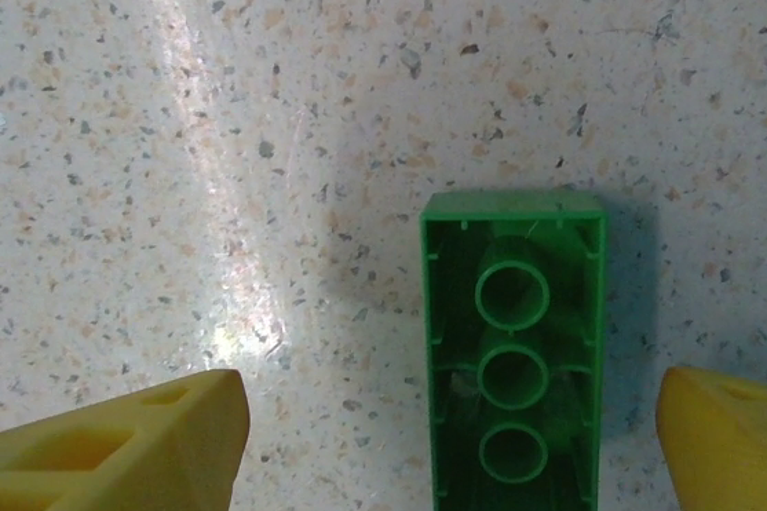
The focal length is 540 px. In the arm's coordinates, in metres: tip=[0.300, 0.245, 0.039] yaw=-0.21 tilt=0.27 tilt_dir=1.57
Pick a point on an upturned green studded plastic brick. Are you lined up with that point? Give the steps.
Upturned green studded plastic brick: pixel (512, 342)
Going straight down, the gripper lands at: (453, 370)
Error right in the picture ≈ 0.011 m
Error up in the picture ≈ 0.006 m
Picture right, in the arm's axes = (cos(yaw), sin(yaw)) = (cos(-0.21), sin(-0.21)) = (0.978, -0.208)
Picture up, in the arm's axes = (-sin(yaw), cos(yaw)) = (0.208, 0.978)
Move = error right · picture right + error up · picture up = 0.011 · (0.978, -0.208) + 0.006 · (0.208, 0.978) = (0.012, 0.004) m
New position = tip + move = (0.300, 0.245) + (0.012, 0.004) = (0.312, 0.249) m
Distance to move = √(0.012² + 0.004²) = 0.013 m
Lined up (within 0.02 m)? 0.013 < 0.02, so yes
